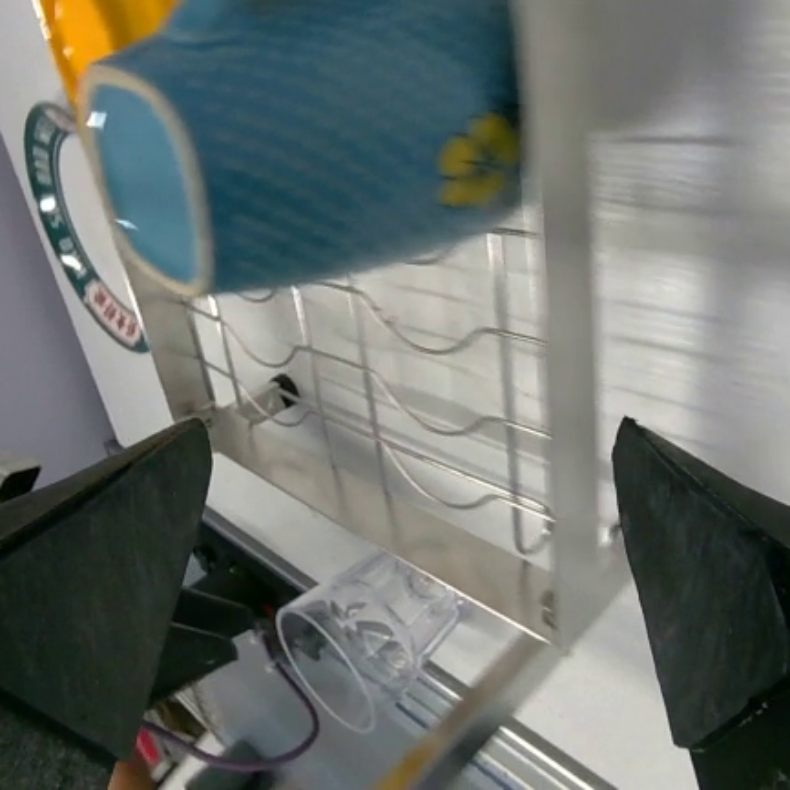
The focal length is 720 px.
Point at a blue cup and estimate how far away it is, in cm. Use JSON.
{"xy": [307, 128], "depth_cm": 14.7}
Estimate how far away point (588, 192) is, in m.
0.199
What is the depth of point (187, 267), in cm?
15.0
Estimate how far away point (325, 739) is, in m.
0.759
